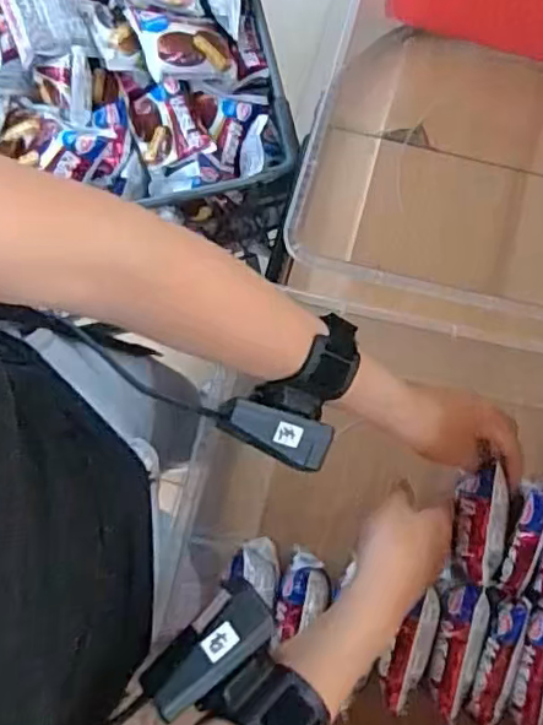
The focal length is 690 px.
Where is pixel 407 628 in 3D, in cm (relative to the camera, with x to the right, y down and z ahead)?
(10.5, 19.2, 50.6)

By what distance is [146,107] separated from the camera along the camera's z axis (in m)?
0.716

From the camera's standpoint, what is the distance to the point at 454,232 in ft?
2.186

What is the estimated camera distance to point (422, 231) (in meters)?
0.678

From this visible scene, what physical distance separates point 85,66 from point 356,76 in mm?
268

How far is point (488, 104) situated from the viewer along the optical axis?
0.611 m

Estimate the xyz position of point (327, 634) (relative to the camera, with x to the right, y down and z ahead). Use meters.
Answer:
(0.036, 0.148, 0.391)

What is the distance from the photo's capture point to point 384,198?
668 millimetres

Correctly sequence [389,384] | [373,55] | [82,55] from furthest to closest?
[82,55] → [373,55] → [389,384]

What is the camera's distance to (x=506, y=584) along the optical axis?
0.498 meters

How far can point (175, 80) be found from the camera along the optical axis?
68.3 cm

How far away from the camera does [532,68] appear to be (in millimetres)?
602

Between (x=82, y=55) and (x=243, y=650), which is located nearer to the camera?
(x=243, y=650)

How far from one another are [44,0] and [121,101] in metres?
0.113

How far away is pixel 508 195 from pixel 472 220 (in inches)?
1.75

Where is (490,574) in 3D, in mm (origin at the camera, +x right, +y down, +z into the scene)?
(168, 156, 503)

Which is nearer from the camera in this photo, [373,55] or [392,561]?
[392,561]

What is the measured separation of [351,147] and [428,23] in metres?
0.139

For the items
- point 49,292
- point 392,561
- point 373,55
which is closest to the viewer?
point 49,292

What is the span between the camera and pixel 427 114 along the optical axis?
24.48 inches

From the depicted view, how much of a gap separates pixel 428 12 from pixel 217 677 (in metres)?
0.560

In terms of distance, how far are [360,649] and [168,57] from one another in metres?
0.553
